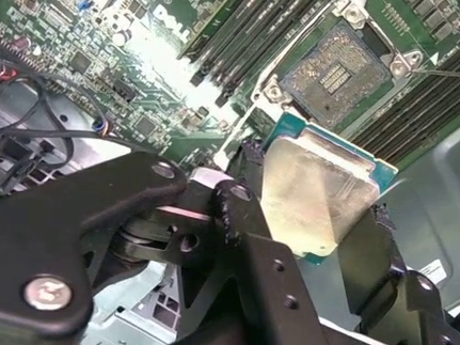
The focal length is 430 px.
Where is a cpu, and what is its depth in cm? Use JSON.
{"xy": [321, 193], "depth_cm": 14.6}
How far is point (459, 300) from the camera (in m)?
0.211
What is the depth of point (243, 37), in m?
0.272
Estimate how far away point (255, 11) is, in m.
0.263
